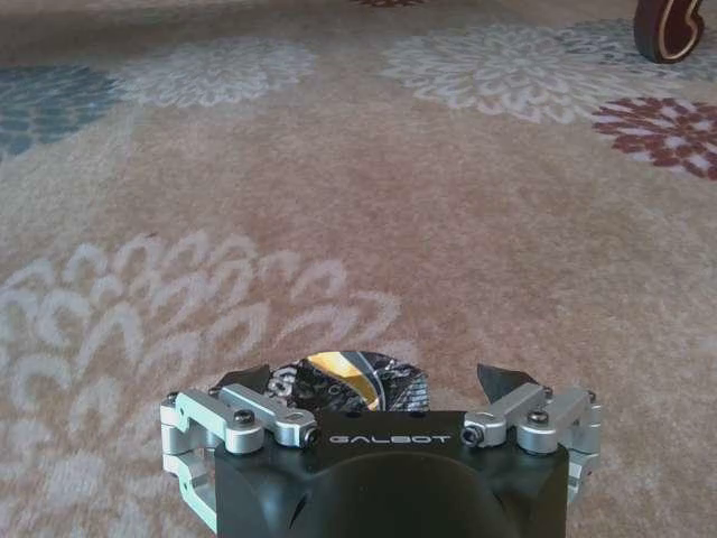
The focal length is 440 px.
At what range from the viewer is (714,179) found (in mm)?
451

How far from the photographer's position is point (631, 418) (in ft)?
0.86

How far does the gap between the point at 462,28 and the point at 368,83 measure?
0.34 m

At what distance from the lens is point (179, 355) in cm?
30.3

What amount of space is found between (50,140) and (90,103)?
11.5cm

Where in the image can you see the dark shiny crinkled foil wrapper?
(342, 381)

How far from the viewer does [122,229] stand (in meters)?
0.41

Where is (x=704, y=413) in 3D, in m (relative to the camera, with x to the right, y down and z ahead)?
(0.214, 0.086, 0.265)

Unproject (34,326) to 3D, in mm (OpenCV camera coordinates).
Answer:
(-239, 41, 325)

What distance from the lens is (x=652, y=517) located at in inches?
8.82

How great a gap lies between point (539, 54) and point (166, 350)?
29.59 inches

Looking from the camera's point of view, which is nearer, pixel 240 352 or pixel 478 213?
pixel 240 352

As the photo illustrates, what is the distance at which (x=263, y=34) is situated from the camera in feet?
2.83

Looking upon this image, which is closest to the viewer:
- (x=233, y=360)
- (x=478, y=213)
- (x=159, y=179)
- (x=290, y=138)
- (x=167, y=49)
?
(x=233, y=360)

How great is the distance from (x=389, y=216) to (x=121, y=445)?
280 mm

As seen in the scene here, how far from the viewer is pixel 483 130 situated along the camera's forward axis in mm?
539

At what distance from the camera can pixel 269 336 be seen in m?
0.31
